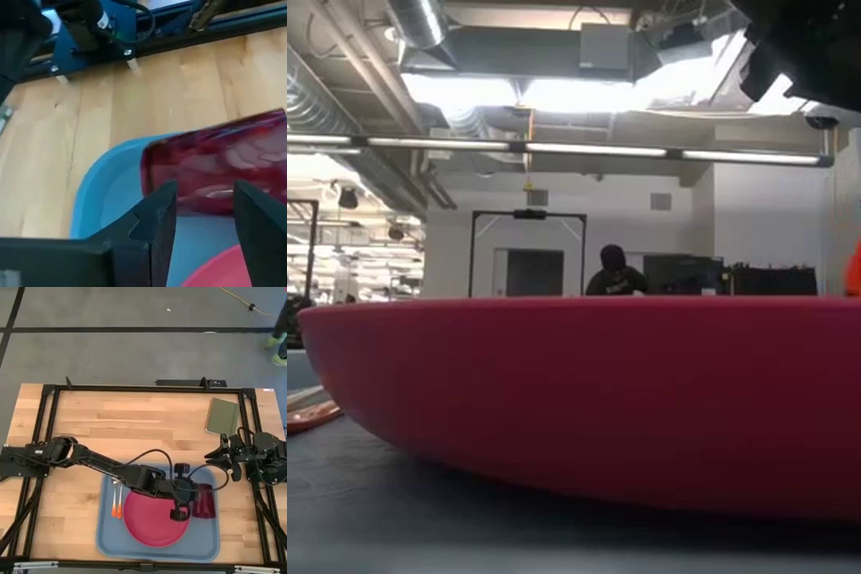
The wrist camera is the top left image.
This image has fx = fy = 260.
How much approach distance remains between the fingertips and the maroon cup @ (226, 167)? Reply in plain English. -> Roughly 2.4 inches ahead of the tips.
How far across, left or right, is the maroon cup @ (226, 167) from the jaws? Reply in plain English. -> Estimate: 0.8 inches right.
